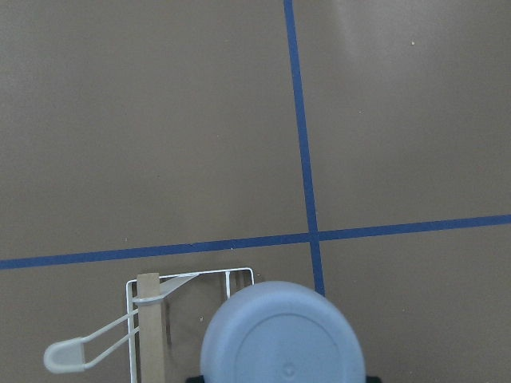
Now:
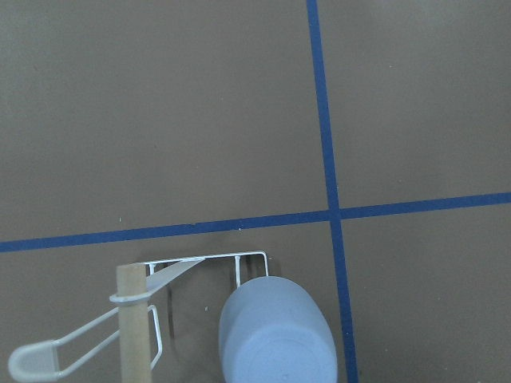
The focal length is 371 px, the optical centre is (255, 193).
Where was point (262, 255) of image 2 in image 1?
[249, 271]
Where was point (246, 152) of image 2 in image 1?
[237, 182]
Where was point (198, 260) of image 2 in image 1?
[193, 275]
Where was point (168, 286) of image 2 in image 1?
[167, 298]
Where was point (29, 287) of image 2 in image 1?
[40, 300]
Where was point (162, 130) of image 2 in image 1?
[164, 161]
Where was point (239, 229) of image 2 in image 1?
[232, 248]
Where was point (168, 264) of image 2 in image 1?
[167, 279]
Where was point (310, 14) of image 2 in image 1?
[293, 66]
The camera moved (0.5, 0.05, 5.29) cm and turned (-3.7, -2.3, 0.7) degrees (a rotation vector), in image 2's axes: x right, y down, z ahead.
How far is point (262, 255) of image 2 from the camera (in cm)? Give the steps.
In image 1: (249, 271)
Lens distortion: small
Corrected for the turn = (249, 271) rotated by (3.7, 2.3, -0.7) degrees = (265, 246)
Parallax in y = 246 − 255 = -9 px, too small to triangulate
Estimated depth ≈ 34.4 cm
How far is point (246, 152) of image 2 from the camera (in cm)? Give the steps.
In image 1: (237, 182)
Lens distortion: small
Corrected for the turn = (237, 182) rotated by (3.7, 2.3, -0.7) degrees = (252, 158)
Parallax in x = 252 − 246 = 6 px, too small to triangulate
Estimated depth ≈ 35.5 cm
